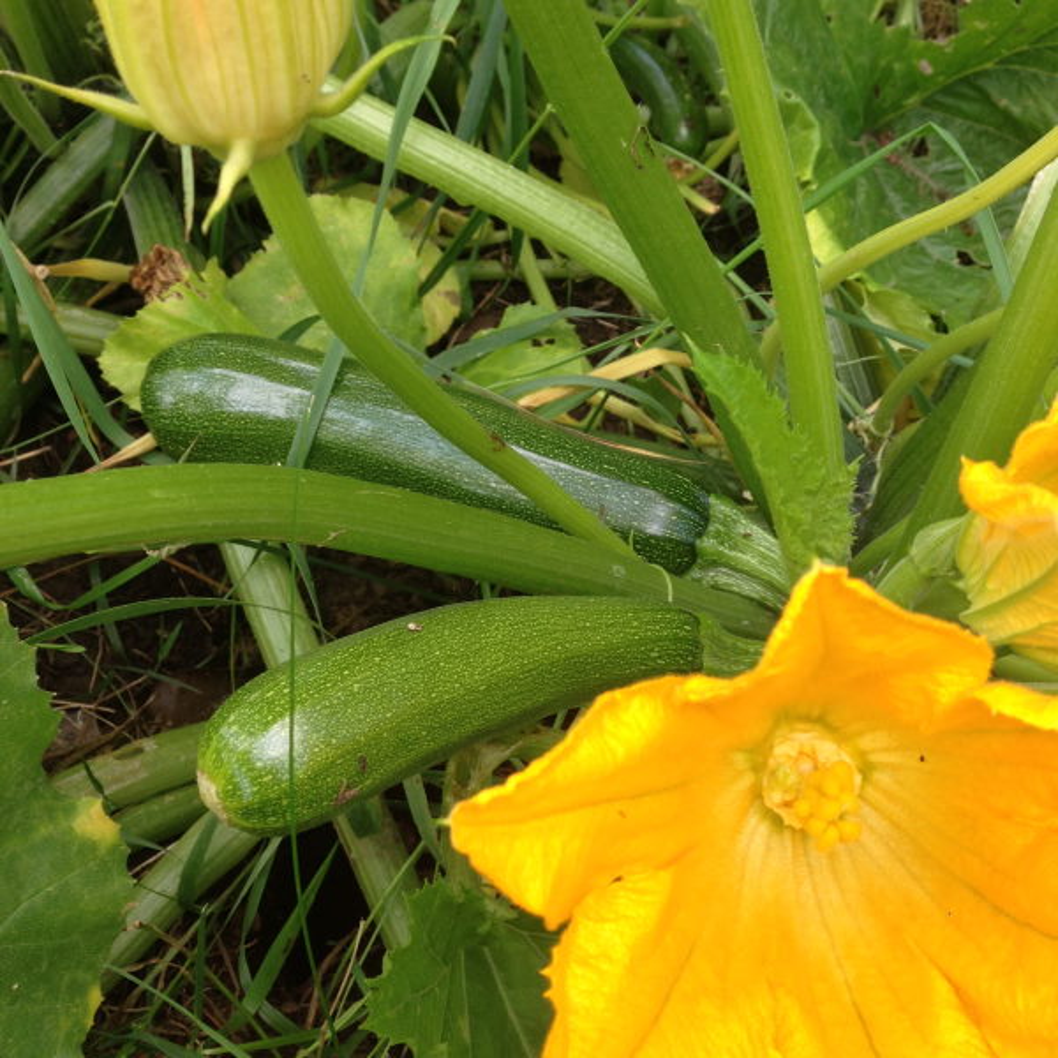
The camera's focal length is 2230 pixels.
The camera depth at the green zucchini at [406, 447] is 28 inches.
Measured from the camera, the farther of the green leaf at [783, 464] and the spot at [244, 584] is the spot at [244, 584].
Of the plant stalk at [395, 358] and the spot at [681, 76], the shallower in depth is the plant stalk at [395, 358].
From the viewpoint of this photo, the spot at [230, 18] is 19 inches away.
The orange flower center at [813, 787] appears at a camera distance of 22 inches.
Looking through the camera, the spot at [83, 216] is about 34 inches away.
